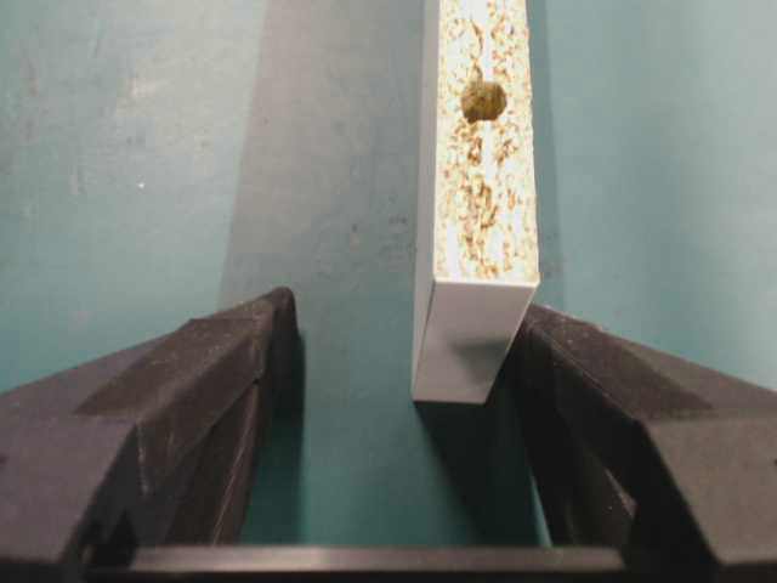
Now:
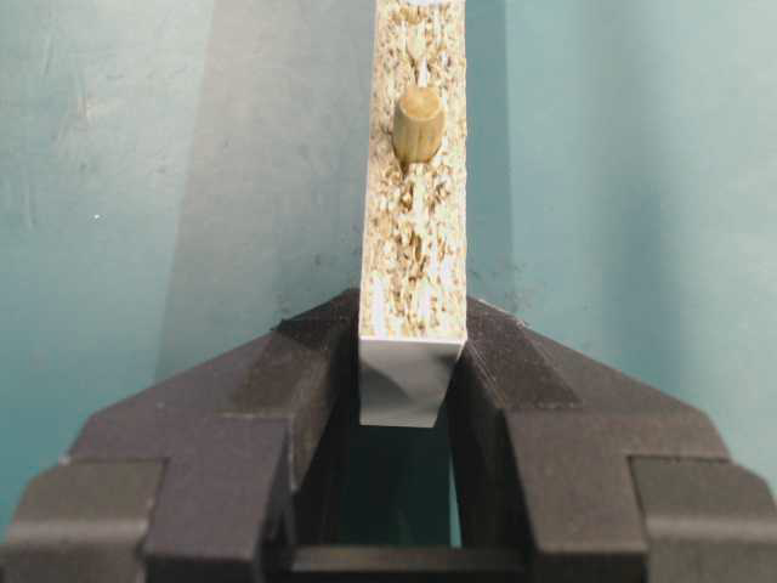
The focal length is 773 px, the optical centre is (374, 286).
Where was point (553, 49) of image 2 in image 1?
[580, 38]
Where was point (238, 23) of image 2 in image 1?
[278, 12]
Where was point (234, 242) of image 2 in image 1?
[274, 210]
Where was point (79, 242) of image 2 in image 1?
[124, 209]
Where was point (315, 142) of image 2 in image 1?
[352, 120]
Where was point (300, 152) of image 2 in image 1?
[338, 129]
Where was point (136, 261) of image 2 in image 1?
[179, 227]
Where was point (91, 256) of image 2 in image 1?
[136, 222]
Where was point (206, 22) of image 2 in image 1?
[248, 10]
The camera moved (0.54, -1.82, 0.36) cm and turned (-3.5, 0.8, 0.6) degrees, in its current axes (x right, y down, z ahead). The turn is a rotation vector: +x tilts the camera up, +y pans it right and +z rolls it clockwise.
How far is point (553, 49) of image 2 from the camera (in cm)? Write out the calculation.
Same point in image 1: (580, 38)
Lens distortion: small
Corrected for the turn = (580, 38) rotated by (3.5, -0.8, -0.6) degrees = (570, -16)
Disparity in y = -16 - 49 = -65 px
Pixels from centre = -16 - 286 = -302 px
Depth = (focal length * move down - pixels from centre * move ahead) / disparity = (773 * (-1.82) - (-302) * 0.36) / (-65) = (-1406.86 - (-108.72)) / (-65) = -1298.14 / (-65) = 20.0 cm
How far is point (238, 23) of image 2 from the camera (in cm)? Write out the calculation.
Same point in image 1: (278, 12)
Lens distortion: small
Corrected for the turn = (278, 12) rotated by (3.5, -0.8, -0.6) degrees = (261, -42)
Disparity in y = -42 - 23 = -65 px
Pixels from centre = -42 - 286 = -328 px
Depth = (focal length * move down - pixels from centre * move ahead) / disparity = (773 * (-1.82) - (-328) * 0.36) / (-65) = (-1406.86 - (-118.08)) / (-65) = -1288.78 / (-65) = 19.8 cm
